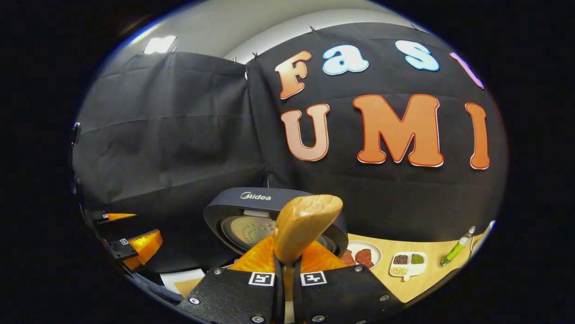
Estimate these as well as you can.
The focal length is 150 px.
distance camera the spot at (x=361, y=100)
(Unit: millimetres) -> Approximately 501 millimetres.
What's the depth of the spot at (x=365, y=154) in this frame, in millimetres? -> About 546 millimetres from the camera.
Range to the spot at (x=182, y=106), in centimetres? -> I'd say 59.9 centimetres.
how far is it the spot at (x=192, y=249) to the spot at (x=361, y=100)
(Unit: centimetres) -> approx 121.2 centimetres
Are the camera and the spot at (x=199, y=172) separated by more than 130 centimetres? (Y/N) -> N
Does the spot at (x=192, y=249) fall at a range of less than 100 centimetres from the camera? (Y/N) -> Y
